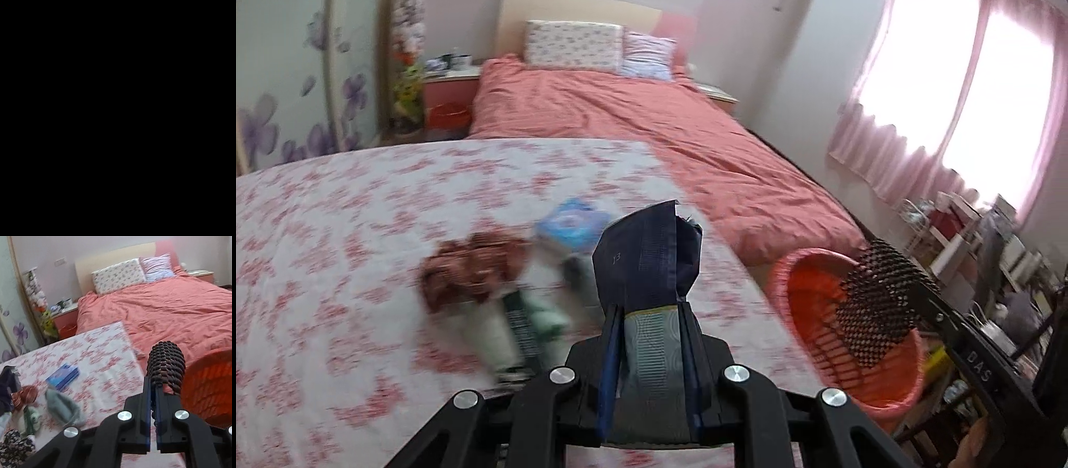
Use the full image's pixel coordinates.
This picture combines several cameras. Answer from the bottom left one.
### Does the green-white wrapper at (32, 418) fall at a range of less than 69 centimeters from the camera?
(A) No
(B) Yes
(B)

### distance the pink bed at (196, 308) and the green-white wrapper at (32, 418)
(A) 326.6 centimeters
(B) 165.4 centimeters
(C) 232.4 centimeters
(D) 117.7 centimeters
(D)

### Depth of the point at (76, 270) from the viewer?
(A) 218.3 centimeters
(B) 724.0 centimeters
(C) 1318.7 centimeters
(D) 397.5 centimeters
(A)

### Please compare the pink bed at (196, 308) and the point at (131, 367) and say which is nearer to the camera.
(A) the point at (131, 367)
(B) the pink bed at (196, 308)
(A)

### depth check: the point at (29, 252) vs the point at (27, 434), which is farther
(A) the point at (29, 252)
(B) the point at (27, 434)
(A)

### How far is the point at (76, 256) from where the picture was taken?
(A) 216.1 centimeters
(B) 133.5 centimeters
(A)

